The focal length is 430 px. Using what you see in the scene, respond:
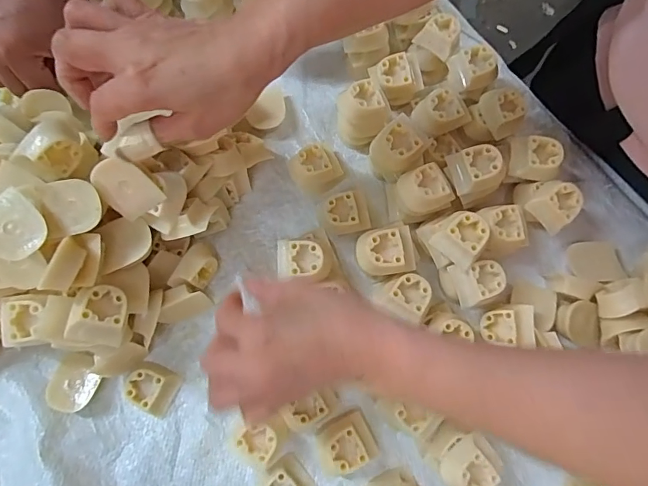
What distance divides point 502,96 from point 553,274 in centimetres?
17.0

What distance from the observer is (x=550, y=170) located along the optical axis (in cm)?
38.6

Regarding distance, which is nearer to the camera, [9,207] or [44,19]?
[9,207]

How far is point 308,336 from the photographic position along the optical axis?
0.824 ft

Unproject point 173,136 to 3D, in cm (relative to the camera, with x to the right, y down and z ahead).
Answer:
(-9.4, -6.7, 26.8)

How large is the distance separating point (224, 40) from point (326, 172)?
0.168m

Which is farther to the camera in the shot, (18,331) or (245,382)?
(18,331)

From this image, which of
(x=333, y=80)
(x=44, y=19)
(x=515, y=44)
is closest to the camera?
(x=44, y=19)

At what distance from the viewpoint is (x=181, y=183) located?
332mm

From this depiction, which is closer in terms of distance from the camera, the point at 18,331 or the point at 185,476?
the point at 18,331

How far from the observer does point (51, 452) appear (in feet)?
1.119

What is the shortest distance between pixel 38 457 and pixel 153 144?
26.7 centimetres

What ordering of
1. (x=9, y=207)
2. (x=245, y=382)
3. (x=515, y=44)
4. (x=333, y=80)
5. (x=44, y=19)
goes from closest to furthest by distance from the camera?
(x=245, y=382), (x=9, y=207), (x=44, y=19), (x=333, y=80), (x=515, y=44)

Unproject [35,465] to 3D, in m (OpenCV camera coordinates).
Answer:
(-0.228, 0.176, 0.334)

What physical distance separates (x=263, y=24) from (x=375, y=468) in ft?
1.139

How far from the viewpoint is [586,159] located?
44.1 cm

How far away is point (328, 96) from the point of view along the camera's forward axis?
1.463ft

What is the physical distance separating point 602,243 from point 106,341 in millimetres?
436

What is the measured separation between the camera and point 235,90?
0.257 meters

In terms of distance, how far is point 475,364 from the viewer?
24.3cm

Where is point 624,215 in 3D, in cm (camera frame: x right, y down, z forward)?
(28.9, -2.7, 42.4)

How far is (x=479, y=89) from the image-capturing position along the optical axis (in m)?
0.419

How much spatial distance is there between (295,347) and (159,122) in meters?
0.162
